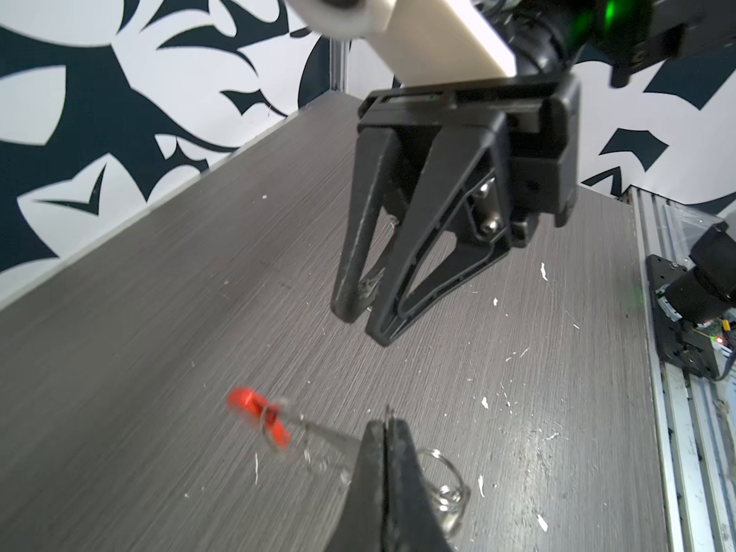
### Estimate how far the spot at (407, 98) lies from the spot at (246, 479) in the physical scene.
12.5 inches.

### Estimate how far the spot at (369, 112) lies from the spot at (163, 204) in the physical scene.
17.7 inches.

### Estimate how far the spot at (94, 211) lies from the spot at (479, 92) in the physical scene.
20.6 inches.

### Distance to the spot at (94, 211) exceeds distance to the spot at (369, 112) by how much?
11.6 inches.

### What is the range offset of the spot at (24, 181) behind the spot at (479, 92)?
9.7 inches.

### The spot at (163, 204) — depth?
18.7 inches.

